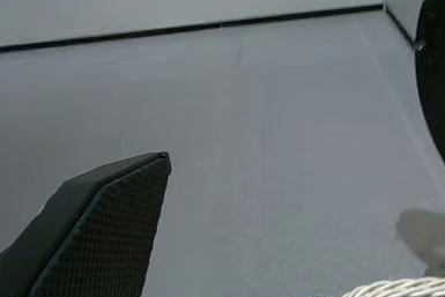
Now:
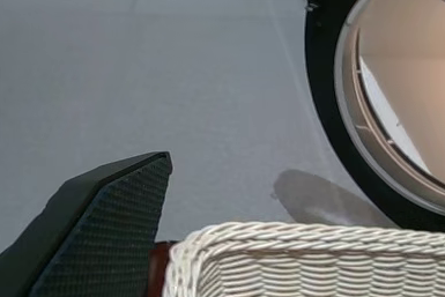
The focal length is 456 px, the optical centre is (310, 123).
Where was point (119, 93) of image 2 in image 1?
[237, 150]
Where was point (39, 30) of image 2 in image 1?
[162, 102]
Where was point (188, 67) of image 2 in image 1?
[296, 117]
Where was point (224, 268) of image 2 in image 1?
out of view
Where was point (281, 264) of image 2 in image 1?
out of view
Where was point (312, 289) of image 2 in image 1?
out of view
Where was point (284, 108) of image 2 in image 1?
[395, 146]
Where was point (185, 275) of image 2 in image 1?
out of view
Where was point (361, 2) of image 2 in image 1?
out of view
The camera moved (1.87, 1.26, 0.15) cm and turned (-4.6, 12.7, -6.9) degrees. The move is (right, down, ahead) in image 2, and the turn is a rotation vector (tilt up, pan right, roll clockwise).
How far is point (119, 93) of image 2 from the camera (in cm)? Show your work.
Match in image 1: (237, 150)
Lens distortion: small
Without the rotation = (237, 150) rotated by (4.6, -12.7, 6.9) degrees = (127, 98)
Parallax in x = 127 - 119 = 8 px, too small to triangulate
Estimated depth ~ 104.6 cm
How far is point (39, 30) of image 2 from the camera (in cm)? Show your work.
Match in image 1: (162, 102)
Lens distortion: small
Without the rotation = (162, 102) rotated by (4.6, -12.7, 6.9) degrees = (44, 35)
Parallax in x = 44 - 39 = 5 px, too small to triangulate
Estimated depth ~ 121.4 cm
